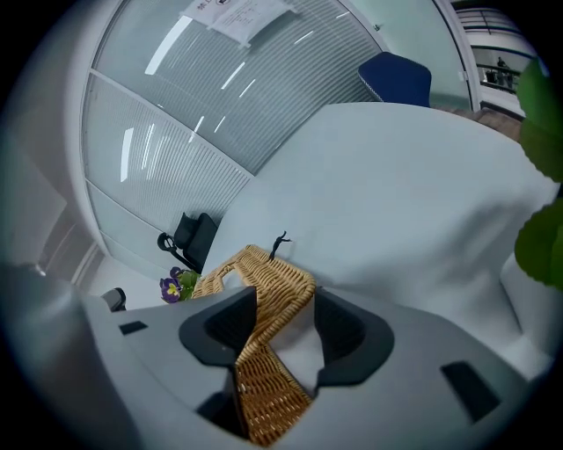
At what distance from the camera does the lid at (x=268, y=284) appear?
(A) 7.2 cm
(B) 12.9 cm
B
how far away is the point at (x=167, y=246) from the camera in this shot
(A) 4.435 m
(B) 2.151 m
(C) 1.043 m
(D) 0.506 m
C
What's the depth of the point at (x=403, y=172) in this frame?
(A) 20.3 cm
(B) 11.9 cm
B
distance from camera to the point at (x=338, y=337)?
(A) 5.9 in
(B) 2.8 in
B
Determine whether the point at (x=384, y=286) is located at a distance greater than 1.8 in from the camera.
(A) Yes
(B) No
A
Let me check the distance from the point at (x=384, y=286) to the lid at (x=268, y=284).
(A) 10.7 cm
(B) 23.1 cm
A
